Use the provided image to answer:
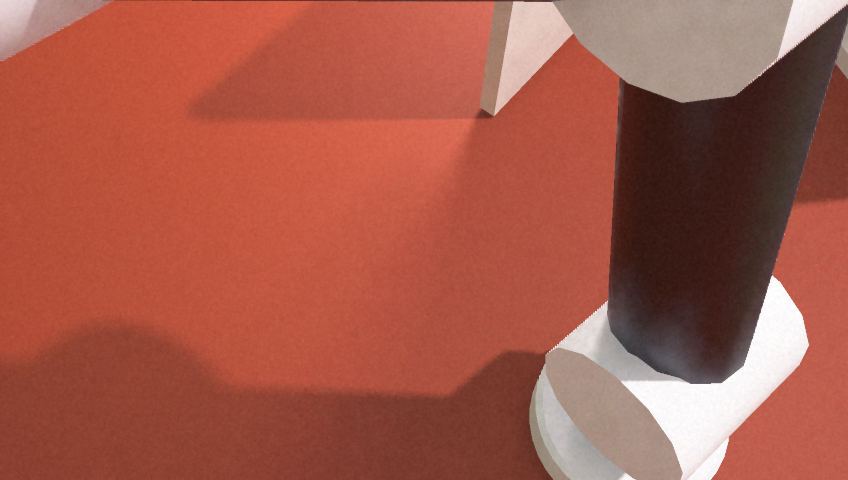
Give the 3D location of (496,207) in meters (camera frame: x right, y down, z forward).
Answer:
(0.054, -0.024, 0.630)

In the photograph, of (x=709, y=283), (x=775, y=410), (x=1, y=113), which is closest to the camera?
(x=709, y=283)

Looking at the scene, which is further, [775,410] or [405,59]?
[405,59]

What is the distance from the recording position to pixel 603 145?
2.164ft

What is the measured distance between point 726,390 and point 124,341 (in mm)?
383

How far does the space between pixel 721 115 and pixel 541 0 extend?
0.07m

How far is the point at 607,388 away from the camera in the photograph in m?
0.41

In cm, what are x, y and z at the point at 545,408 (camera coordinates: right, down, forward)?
(7.5, 10.3, 52.2)

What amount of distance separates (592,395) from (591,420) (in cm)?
2.7

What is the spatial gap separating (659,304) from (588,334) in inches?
2.75

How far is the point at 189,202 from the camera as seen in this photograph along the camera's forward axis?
624mm

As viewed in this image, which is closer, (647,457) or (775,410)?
(647,457)

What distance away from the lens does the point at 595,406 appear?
437mm

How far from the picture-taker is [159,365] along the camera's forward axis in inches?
22.20

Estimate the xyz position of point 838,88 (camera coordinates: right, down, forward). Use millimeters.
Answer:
(338, -124, 694)

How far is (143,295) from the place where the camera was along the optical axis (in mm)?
588

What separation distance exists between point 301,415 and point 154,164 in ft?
0.75

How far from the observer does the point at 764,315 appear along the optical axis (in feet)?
1.37

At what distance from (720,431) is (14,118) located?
55.2cm

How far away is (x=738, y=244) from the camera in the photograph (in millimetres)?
321

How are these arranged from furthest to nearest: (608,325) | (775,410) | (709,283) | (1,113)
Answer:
(1,113) > (775,410) > (608,325) > (709,283)

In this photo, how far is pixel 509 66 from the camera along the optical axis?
2.056ft

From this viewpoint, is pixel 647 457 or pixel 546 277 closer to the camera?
pixel 647 457
